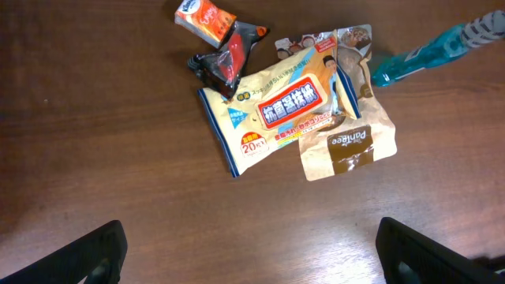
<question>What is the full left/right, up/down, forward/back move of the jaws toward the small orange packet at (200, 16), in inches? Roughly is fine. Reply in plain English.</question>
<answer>To get to the small orange packet at (200, 16): 3 inches to the left, 3 inches up and 13 inches forward.</answer>
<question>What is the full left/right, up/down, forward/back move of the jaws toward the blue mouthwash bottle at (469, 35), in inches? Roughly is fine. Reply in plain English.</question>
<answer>To get to the blue mouthwash bottle at (469, 35): 10 inches to the right, 2 inches up and 10 inches forward.</answer>
